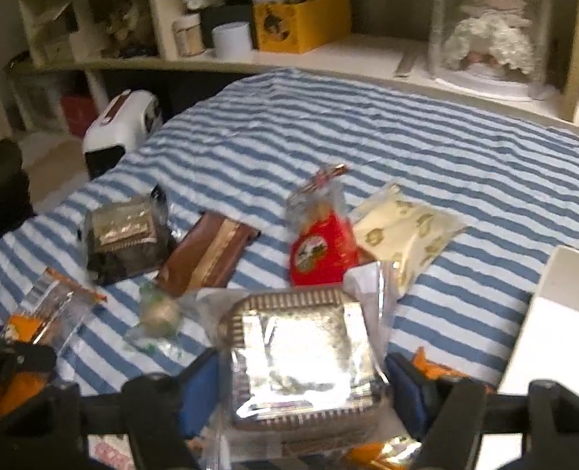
Input: what is the distance from camera to the spot at pixel 178,182 minus the distance to the spot at pixel 524,213
Output: roughly 0.075 m
Input: Can you see whether the spot at pixel 349,19 or the spot at pixel 497,124 is farther from the camera?
Output: the spot at pixel 349,19
Input: How far off is the spot at pixel 208,264 from whoever took this picture?
Output: roughly 0.306 m
Input: Where along the depth axis is the spot at pixel 356,384, counting from the camera?
Output: roughly 0.126 m
Input: Let me know the depth of the spot at pixel 504,306.
Output: roughly 0.269 m
Input: Not the pixel distance, the real one: how far is the spot at pixel 208,264 from the spot at pixel 349,19?
Output: roughly 0.645 m
Input: Give me the direct distance from the spot at pixel 504,306 to the spot at pixel 356,384.
Output: roughly 0.194 m
